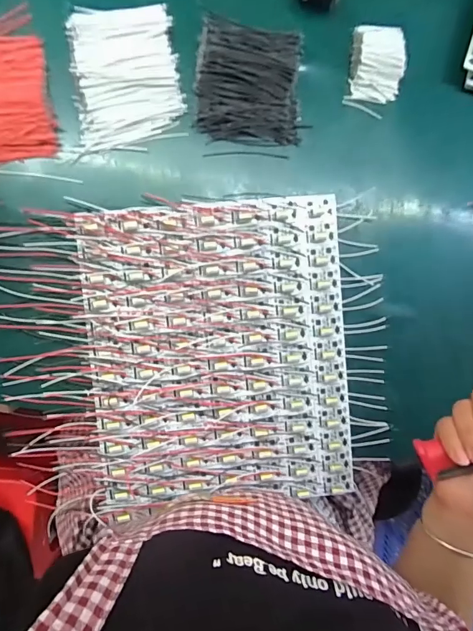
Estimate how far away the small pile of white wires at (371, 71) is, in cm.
38.8
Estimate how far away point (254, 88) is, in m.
0.368
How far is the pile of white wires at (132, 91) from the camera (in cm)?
36.9
